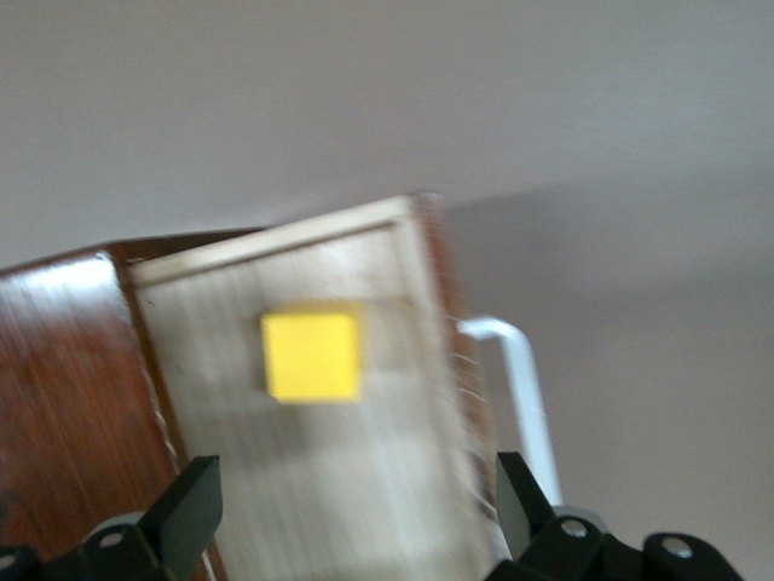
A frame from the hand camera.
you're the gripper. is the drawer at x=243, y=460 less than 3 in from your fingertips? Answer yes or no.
No.

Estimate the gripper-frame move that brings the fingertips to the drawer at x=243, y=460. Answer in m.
The TCP reaches the drawer at x=243, y=460 after a tool-frame translation of 0.075 m to the left, 0.053 m down and 0.108 m forward.

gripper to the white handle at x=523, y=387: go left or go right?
Hmm, right.

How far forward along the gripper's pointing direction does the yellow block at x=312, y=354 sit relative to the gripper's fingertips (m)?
About 0.064 m, forward only.

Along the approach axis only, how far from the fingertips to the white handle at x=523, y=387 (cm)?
I'd say 12.0 cm.

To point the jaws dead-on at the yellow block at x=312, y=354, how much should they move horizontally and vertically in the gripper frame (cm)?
Move 2.6 cm to the left and 2.3 cm up.

